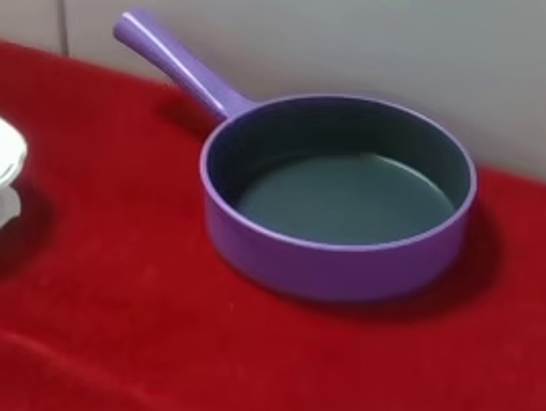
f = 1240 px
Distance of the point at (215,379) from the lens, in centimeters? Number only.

56.9

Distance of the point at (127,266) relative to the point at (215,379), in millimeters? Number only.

90

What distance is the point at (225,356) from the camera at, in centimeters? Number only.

58.2

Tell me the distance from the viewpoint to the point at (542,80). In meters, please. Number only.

0.687

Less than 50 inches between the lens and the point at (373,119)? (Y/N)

Y

